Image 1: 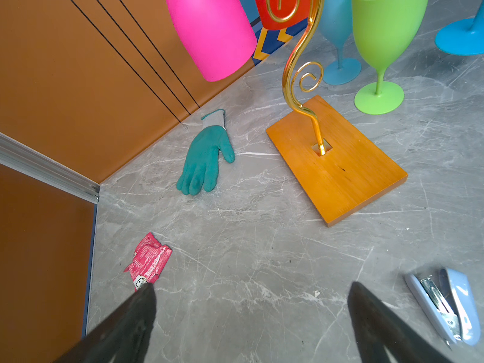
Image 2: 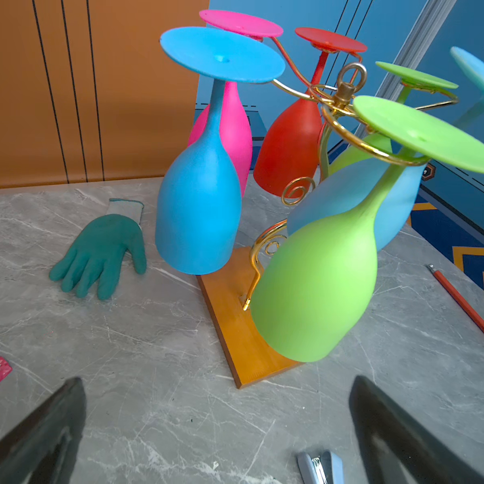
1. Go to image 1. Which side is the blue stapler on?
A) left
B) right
B) right
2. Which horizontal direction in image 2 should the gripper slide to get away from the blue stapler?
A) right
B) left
B) left
